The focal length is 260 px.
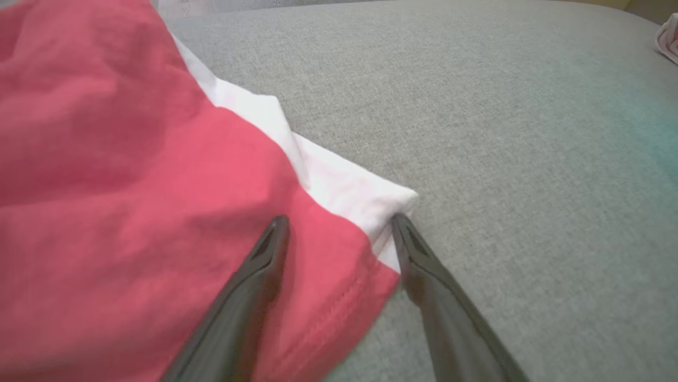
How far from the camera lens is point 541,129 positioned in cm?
15.2

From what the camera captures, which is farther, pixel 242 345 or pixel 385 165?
pixel 385 165

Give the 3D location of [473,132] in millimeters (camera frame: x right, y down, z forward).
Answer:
(75, -40, 145)

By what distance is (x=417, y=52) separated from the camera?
0.19 metres

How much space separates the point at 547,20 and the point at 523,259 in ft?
0.99

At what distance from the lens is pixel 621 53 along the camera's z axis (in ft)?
0.76

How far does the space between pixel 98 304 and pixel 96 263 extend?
0.01 meters

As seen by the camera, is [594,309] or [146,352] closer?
[146,352]

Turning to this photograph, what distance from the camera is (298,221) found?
10.0cm

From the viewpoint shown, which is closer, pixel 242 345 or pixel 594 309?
pixel 242 345

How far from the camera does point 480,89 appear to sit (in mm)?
168

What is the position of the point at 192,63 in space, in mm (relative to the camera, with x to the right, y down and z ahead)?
(-75, -71, 129)

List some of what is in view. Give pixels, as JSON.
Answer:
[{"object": "garment", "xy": [133, 186]}]

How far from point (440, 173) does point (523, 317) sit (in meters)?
0.07

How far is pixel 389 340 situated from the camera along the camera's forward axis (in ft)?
0.29

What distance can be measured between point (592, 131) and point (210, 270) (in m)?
0.22

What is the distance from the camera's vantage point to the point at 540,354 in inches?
3.68

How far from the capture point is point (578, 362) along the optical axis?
0.09 m
